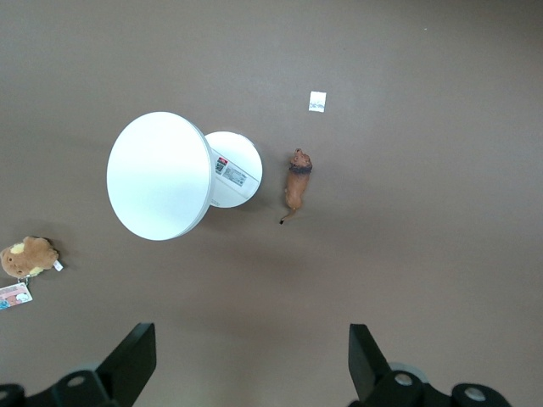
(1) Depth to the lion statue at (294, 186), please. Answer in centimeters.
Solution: Approx. 48.9 centimeters.
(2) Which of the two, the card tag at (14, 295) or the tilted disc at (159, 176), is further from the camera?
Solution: The card tag.
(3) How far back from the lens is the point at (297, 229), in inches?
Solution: Approx. 22.0 inches.
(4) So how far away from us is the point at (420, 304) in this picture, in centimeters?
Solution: Approx. 58.7 centimeters.
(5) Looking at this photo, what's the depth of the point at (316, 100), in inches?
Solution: Approx. 20.3 inches.
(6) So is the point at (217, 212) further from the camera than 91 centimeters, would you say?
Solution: No.
